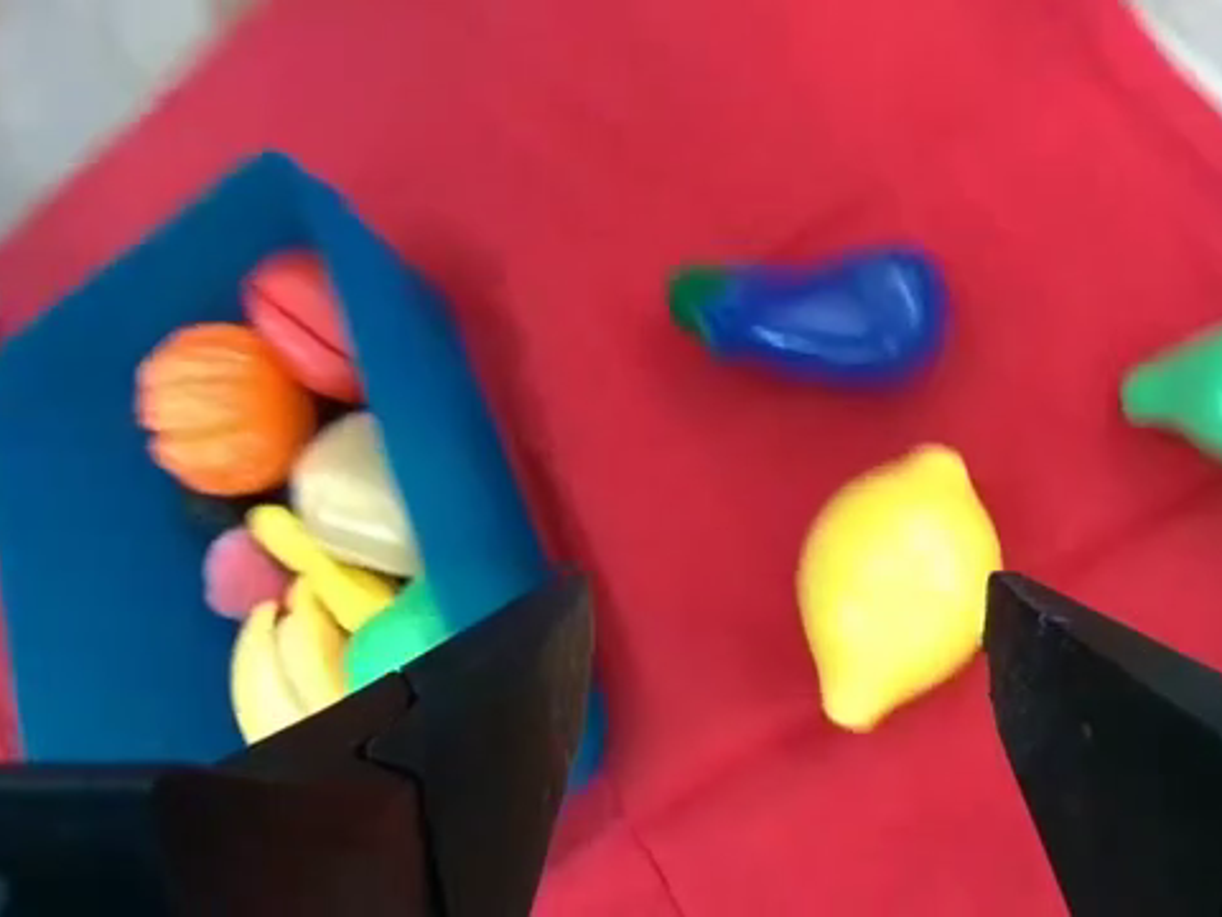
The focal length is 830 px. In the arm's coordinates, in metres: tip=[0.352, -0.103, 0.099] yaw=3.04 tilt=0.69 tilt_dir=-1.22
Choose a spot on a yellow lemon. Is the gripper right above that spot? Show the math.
Yellow lemon: at (899, 556)
Spot straight below the gripper: (875, 637)
Offset right in the image ≈ 0.006 m
Offset up in the image ≈ 0.016 m
Image right, in the arm's axes = (cos(yaw), sin(yaw)) = (cos(3.04), sin(3.04)) = (-0.995, 0.101)
Image up, in the arm's axes = (-sin(yaw), cos(yaw)) = (-0.101, -0.995)
Move = offset right × image right + offset up × image up = 0.006 × (-0.995, 0.101) + 0.016 × (-0.101, -0.995) = (-0.008, -0.015) m
New position = tip + move = (0.352, -0.103) + (-0.008, -0.015) = (0.344, -0.118) m
Distance to move = √((-0.008)² + (-0.015)²) = 0.017 m
Lined up (within 0.02 m)? 0.017 < 0.02, so yes
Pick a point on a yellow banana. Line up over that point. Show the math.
Yellow banana: at (350, 589)
Spot straight below the gripper: (875, 637)
Offset right in the image ≈ -0.148 m
Offset up in the image ≈ 0.018 m
Image right, in the arm's axes = (cos(yaw), sin(yaw)) = (cos(3.04), sin(3.04)) = (-0.995, 0.101)
Image up, in the arm's axes = (-sin(yaw), cos(yaw)) = (-0.101, -0.995)
Move = offset right × image right + offset up × image up = -0.148 × (-0.995, 0.101) + 0.018 × (-0.101, -0.995) = (0.145, -0.033) m
New position = tip + move = (0.352, -0.103) + (0.145, -0.033) = (0.497, -0.136) m
Distance to move = √(0.145² + (-0.033)²) = 0.149 m
Lined up before the move (within 0.02 m)? 0.149 ≥ 0.02, so no
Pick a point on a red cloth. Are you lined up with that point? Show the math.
Red cloth: at (571, 143)
Spot straight below the gripper: (875, 637)
Offset right in the image ≈ -0.091 m
Offset up in the image ≈ 0.157 m
Image right, in the arm's axes = (cos(yaw), sin(yaw)) = (cos(3.04), sin(3.04)) = (-0.995, 0.101)
Image up, in the arm's axes = (-sin(yaw), cos(yaw)) = (-0.101, -0.995)
Move = offset right × image right + offset up × image up = -0.091 × (-0.995, 0.101) + 0.157 × (-0.101, -0.995) = (0.075, -0.165) m
New position = tip + move = (0.352, -0.103) + (0.075, -0.165) = (0.427, -0.268) m
Distance to move = √(0.075² + (-0.165)²) = 0.181 m
Lined up (within 0.02 m)? 0.181 ≥ 0.02, so no
